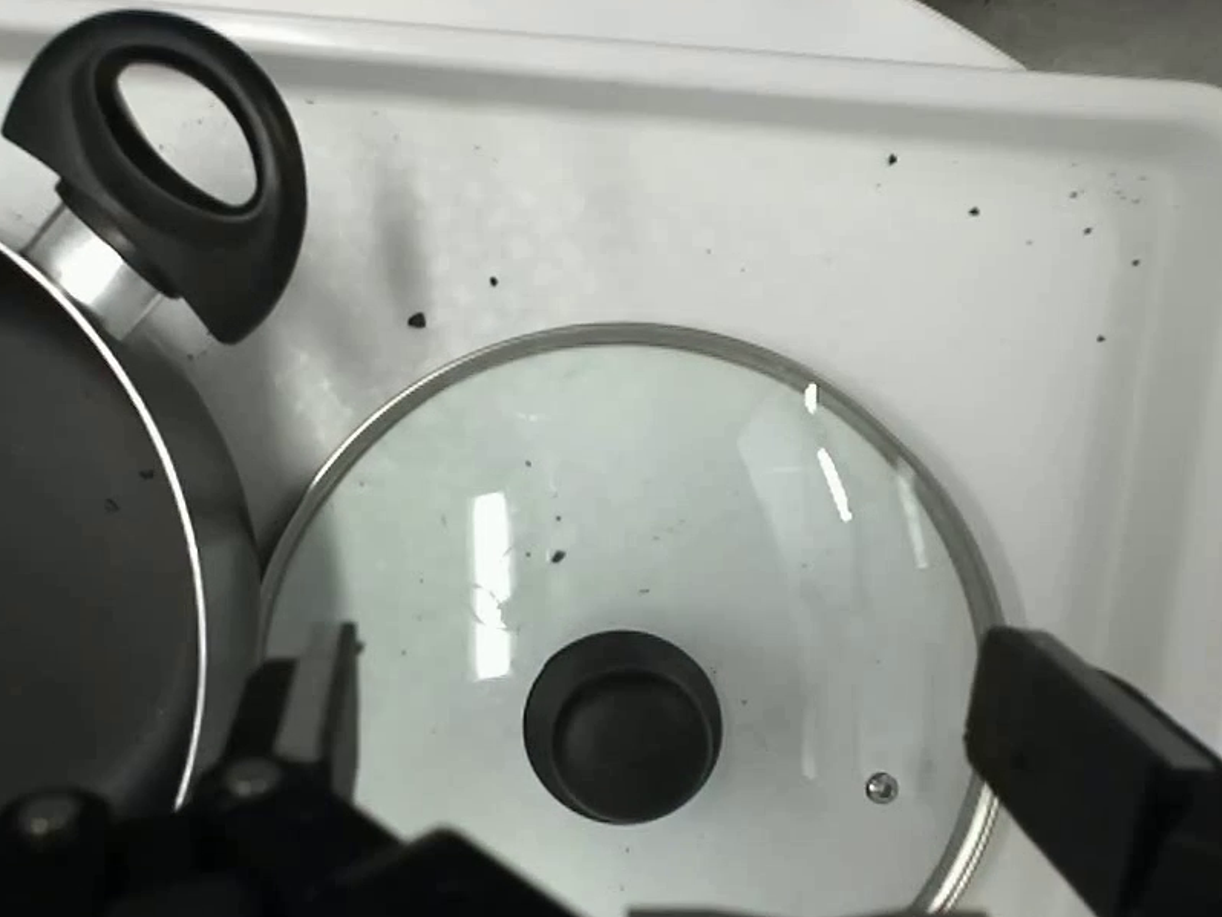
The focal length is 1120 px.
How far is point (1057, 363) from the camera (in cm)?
35.5
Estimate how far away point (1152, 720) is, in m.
0.13
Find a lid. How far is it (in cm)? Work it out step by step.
Pixel: (640, 553)
Opposite edges: (630, 325), (630, 910)
Size in pixels = 910 - 325 = 585 px
Physical size ≈ 19.6 cm
Depth = focal length × physical size / size in pixels = 1120 × 19.6 / 585 = 37.5 cm
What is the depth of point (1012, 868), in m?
0.36
